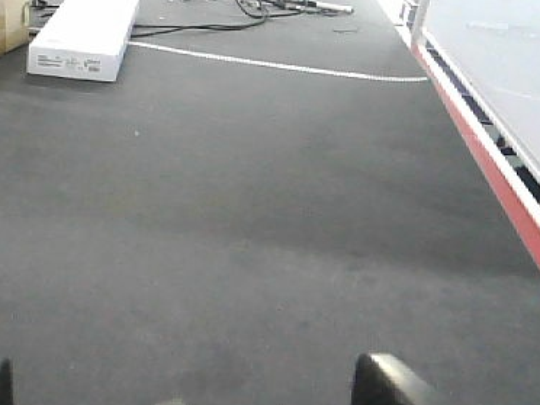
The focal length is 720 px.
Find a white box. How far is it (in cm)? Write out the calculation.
Position in the image: (82, 42)
Edge pixels: (42, 27), (127, 37)
Size in the image = √((127 - 42)² + (37 - 27)²) = 86 px
True size ≈ 14.3 cm
Depth = focal length × true size / size in the image = 720 × 14.3 / 86 = 119.7 cm
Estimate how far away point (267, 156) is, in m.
0.924
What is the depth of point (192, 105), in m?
1.083
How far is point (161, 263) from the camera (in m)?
0.651
